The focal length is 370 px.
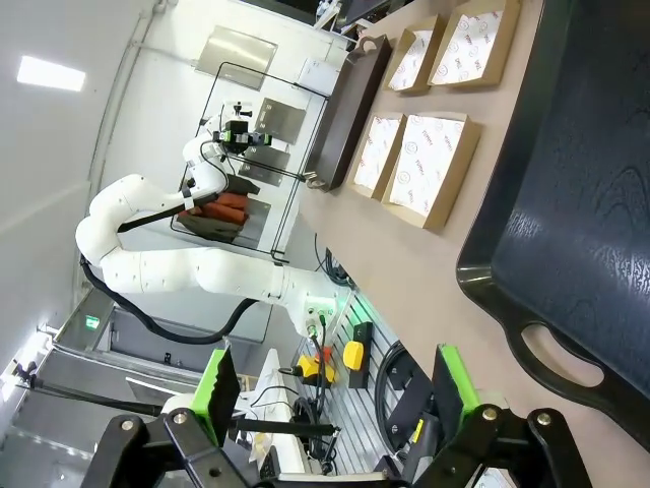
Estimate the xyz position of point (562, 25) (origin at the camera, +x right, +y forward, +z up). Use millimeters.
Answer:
(244, 272, 235)

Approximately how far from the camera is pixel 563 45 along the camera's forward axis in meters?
0.276

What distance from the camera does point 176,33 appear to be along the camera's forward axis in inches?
133.99

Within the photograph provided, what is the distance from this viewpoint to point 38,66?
165.4cm

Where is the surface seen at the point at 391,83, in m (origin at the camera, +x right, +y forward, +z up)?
(0.122, 0.630, 0.314)

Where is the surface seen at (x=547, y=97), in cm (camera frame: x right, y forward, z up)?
(21.7, 29.2, 15.3)

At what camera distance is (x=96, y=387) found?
2.902 metres

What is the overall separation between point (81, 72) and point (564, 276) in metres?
3.415

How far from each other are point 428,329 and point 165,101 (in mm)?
4141

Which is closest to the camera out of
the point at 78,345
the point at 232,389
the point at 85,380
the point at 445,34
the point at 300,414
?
the point at 232,389

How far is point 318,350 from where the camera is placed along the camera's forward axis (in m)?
0.931

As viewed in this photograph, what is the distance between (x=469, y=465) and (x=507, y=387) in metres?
0.243

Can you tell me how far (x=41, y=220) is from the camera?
2.479 m

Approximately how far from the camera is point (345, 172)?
792 mm

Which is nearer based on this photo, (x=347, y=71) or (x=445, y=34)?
(x=445, y=34)

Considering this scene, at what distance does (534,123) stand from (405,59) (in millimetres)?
410

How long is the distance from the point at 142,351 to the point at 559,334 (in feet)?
16.310

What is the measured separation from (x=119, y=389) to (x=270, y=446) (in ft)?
9.158

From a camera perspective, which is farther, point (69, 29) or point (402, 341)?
point (69, 29)

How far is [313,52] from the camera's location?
12.666 ft

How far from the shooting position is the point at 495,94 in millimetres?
381

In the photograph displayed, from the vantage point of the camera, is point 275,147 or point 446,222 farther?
point 275,147

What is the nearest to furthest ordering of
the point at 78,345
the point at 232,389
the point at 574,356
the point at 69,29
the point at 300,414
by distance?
the point at 232,389, the point at 574,356, the point at 300,414, the point at 69,29, the point at 78,345
